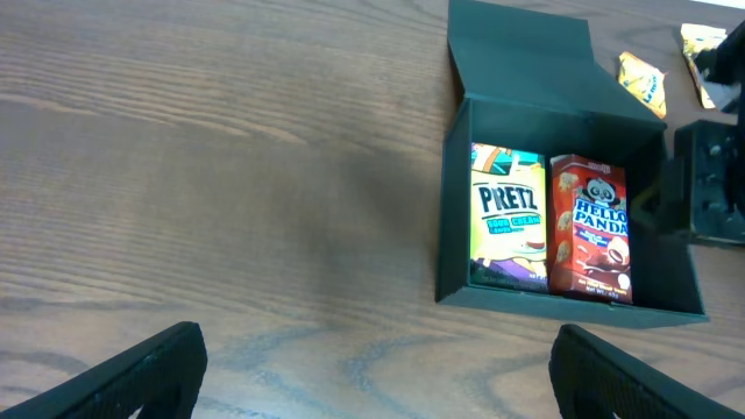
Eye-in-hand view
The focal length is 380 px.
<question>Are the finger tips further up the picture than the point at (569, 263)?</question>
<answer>No.</answer>
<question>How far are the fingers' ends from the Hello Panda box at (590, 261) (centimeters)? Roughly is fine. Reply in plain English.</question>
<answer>Straight-line range from the fingertips to the Hello Panda box at (590, 261): 30 centimeters.</answer>
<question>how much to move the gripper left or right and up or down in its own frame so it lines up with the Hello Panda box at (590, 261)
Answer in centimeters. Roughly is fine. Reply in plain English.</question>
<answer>To line the gripper up with the Hello Panda box at (590, 261) in its own frame, it should move 19 centimeters to the right and 11 centimeters down.</answer>
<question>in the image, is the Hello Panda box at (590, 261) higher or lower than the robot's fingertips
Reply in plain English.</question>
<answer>In the image, the Hello Panda box at (590, 261) appears higher than the robot's fingertips.</answer>
